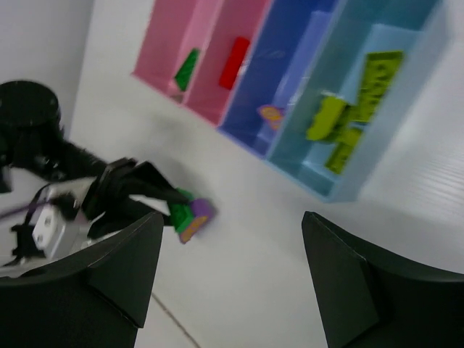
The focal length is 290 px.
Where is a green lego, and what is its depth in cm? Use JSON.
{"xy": [183, 77], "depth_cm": 45.6}
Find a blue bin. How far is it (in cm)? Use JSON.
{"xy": [411, 27], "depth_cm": 25.3}
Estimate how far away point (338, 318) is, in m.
0.101
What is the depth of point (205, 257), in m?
0.423
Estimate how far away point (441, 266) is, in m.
0.238
